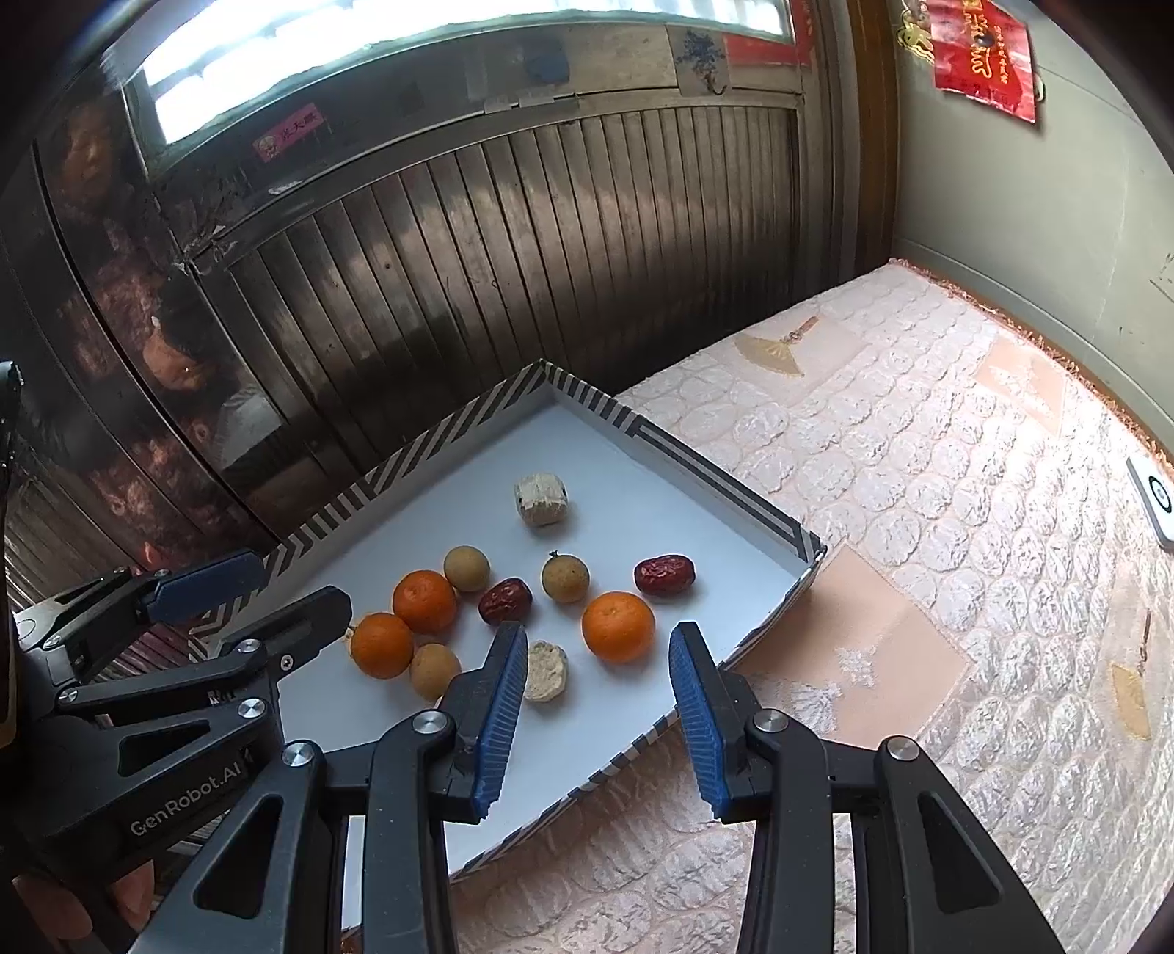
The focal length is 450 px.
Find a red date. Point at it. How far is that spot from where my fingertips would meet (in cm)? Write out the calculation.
Where the fingertips would meet: at (593, 645), depth ≈ 12.9 cm
Red date: at (670, 574), depth ≈ 20.8 cm
Ahead = object depth − fingertip depth = 20.8 − 12.9 = 7.9 cm
Right of the fingertips ≈ 3.6 cm
Down from the fingertips ≈ -1.1 cm
Straight-line distance = √(ahead² + right² + down²) = √(7.9² + 3.6² + (-1.1)²) = 8.8 cm
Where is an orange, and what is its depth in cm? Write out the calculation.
Position in the image: (617, 621)
Edge pixels: (582, 627), (654, 627)
Span in the image = 654 − 582 = 72 px
Real span ≈ 3.1 cm
Distance = focal length × real span / span in the image = 450 × 3.1 / 72 = 19.4 cm
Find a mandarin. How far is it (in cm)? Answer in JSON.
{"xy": [381, 643], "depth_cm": 18.9}
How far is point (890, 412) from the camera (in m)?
0.265
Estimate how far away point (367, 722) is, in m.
0.203
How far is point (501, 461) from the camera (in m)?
0.296
